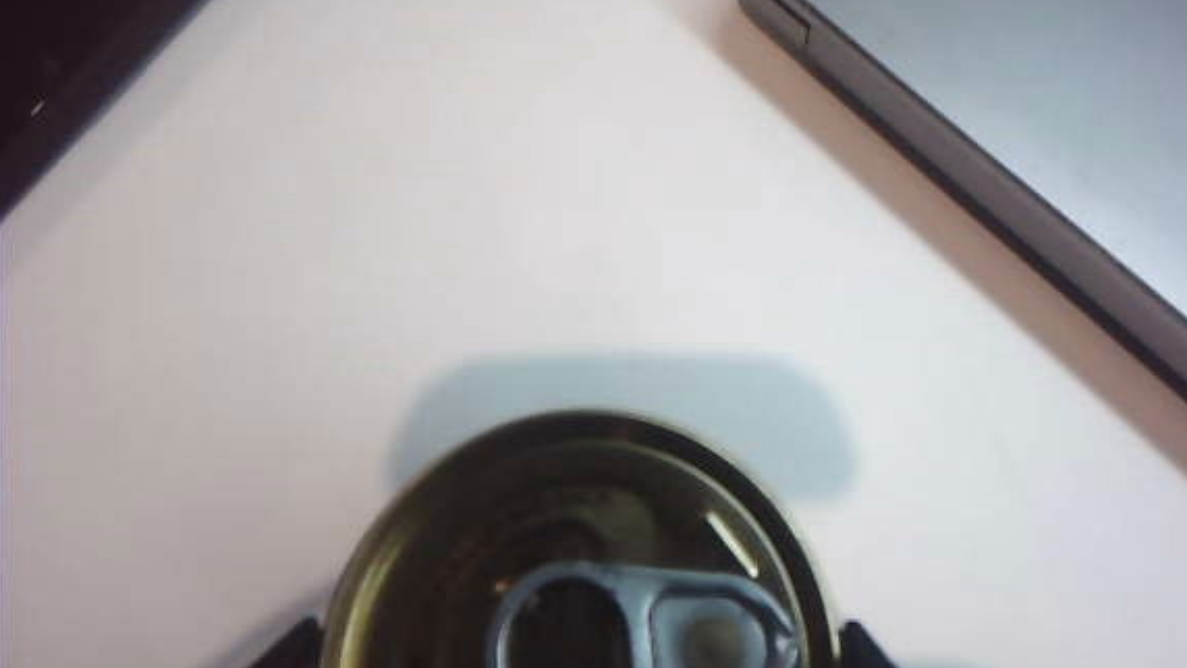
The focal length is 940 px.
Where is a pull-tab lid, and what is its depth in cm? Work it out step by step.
Position in the image: (582, 608)
Edge pixels: (333, 601), (822, 601)
Span in pixels = 822 - 333 = 489 px
Real span ≈ 5.3 cm
Depth = focal length · real span / span in pixels = 940 · 5.3 / 489 = 10.2 cm
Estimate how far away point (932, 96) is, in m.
0.18
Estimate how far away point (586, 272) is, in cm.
19.4
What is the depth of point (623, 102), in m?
0.21
